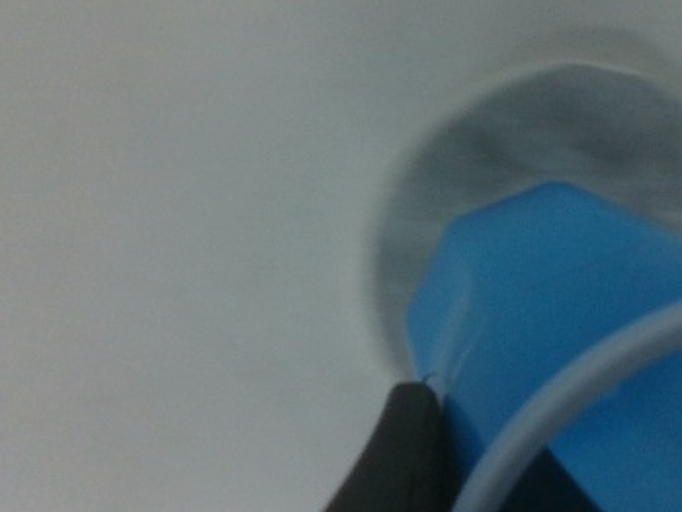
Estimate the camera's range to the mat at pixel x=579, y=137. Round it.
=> Roughly 19 cm from the viewpoint.
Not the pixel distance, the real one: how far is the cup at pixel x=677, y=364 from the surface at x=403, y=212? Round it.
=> Best guess: 7 cm.
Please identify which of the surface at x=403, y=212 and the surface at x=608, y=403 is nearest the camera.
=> The surface at x=608, y=403 is closer to the camera.
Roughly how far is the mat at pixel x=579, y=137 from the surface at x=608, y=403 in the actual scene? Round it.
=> Roughly 6 cm.
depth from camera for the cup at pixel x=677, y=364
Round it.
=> I'd say 17 cm.
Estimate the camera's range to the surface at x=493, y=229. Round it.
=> I'd estimate 20 cm.
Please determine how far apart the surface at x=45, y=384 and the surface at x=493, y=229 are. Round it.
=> Approximately 10 cm.
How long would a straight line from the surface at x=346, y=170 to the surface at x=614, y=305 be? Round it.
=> Roughly 6 cm.
